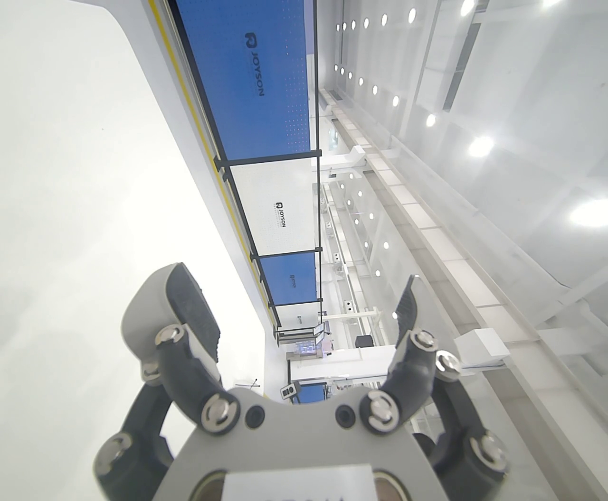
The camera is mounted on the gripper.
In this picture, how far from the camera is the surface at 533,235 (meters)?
Around 2.75 m

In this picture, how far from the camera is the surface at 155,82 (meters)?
Around 1.29 m

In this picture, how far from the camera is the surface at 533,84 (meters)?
Around 2.50 m

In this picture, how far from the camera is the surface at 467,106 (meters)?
Around 3.47 m

